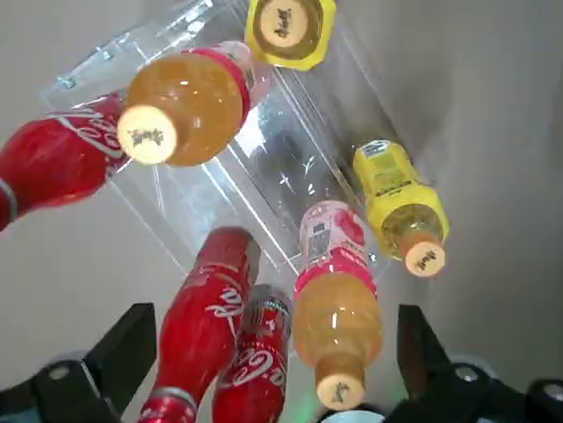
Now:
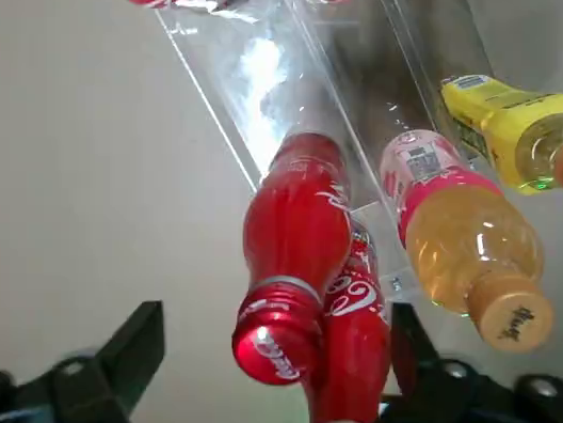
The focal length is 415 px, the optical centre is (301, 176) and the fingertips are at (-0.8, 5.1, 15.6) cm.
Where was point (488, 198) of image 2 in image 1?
[348, 284]
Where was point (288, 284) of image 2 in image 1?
[170, 395]
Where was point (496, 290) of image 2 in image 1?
[327, 369]
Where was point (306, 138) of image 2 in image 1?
[219, 239]
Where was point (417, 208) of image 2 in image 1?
[302, 290]
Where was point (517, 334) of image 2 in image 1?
[343, 399]
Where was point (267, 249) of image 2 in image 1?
[166, 361]
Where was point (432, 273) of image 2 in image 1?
[304, 346]
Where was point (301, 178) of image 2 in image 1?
[198, 293]
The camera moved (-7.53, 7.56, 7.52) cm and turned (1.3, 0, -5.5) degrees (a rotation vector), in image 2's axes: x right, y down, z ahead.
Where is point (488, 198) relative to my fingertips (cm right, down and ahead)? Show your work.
Same point in image 1: (348, 284)
Lens distortion: small
Without the rotation = (348, 284) rotated by (-1.3, 0, 5.5) degrees = (337, 298)
Parallax in x = 337 - 488 = -151 px
Pixels from centre = 337 - 301 = 36 px
Depth = (focal length * move right - pixels from centre * move ahead) / parallax = (415 * (-7.53) - 36 * 7.52) / (-151) = (-3124.95 - 270.72) / (-151) = -3395.67 / (-151) = 22.5 cm
Right of the camera = (x - centre x) * depth / focal length = (488 - 301) * 22.5 / 415 = 10.1 cm
Down from the camera = (y - centre y) * depth / focal length = (198 - 176) * 22.5 / 415 = 1.2 cm
From the fingertips = (right, down, depth) - fingertips = (10.1, 1.2, 22.5) - (-0.8, 5.1, 15.6) = (10.9, -3.9, 6.9) cm
If I closed now, would that point be between the fingertips? no
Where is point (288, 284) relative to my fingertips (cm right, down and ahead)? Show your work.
Same point in image 1: (170, 395)
Lens distortion: small
Without the rotation = (170, 395) rotated by (-1.3, 0, 5.5) degrees = (147, 393)
Parallax in x = 147 - 288 = -141 px
Pixels from centre = 147 - 301 = -154 px
Depth = (focal length * move right - pixels from centre * move ahead) / parallax = (415 * (-7.53) - (-154) * 7.52) / (-141) = (-3124.95 - (-1158.08)) / (-141) = -1966.87 / (-141) = 13.9 cm
Right of the camera = (x - centre x) * depth / focal length = (288 - 301) * 13.9 / 415 = -0.4 cm
Down from the camera = (y - centre y) * depth / focal length = (284 - 176) * 13.9 / 415 = 3.6 cm
From the fingertips = (right, down, depth) - fingertips = (-0.4, 3.6, 13.9) - (-0.8, 5.1, 15.6) = (0.4, -1.5, -1.7) cm
If I closed now, would that point be between the fingertips? maybe
